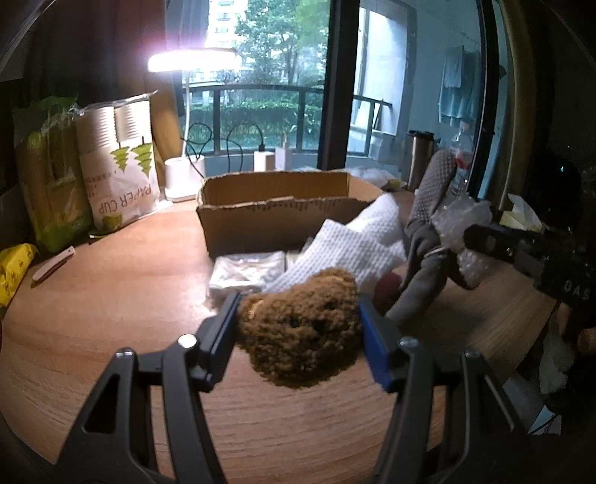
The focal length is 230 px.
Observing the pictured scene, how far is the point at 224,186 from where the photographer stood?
355mm

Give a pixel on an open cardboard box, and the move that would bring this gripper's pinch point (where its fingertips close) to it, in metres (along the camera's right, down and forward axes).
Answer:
(261, 223), offset (-0.042, -0.054, 0.142)

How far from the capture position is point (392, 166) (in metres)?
2.106

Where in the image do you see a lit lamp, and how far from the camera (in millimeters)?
[186,175], 431 millimeters

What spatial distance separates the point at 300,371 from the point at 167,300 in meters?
0.182

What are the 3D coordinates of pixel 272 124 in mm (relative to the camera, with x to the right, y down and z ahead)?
(-70, -342, 615)

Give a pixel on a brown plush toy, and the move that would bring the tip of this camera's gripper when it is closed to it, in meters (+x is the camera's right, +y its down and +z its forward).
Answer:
(302, 335), offset (0.003, 0.005, -0.041)

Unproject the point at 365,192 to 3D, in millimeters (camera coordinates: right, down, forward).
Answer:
(117, -81, 366)

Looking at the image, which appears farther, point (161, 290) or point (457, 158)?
point (457, 158)

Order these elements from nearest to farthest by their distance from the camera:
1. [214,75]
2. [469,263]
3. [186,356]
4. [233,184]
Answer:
[186,356] < [469,263] < [233,184] < [214,75]

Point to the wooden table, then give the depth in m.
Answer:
(112, 317), 0.170 m

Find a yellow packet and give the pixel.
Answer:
[13,272]

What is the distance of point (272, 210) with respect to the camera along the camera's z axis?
26.4cm

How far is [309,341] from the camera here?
0.090 meters

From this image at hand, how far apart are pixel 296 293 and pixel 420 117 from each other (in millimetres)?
2406

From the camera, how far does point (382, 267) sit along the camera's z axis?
0.633 ft

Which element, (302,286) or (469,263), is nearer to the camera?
(302,286)

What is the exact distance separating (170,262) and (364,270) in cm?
22.9

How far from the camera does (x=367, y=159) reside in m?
2.101

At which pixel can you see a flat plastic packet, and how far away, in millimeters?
(250, 272), 208 millimeters

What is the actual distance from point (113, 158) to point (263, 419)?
1.270ft

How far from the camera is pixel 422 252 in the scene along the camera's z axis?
0.163 meters

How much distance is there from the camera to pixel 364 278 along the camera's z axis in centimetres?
19.0
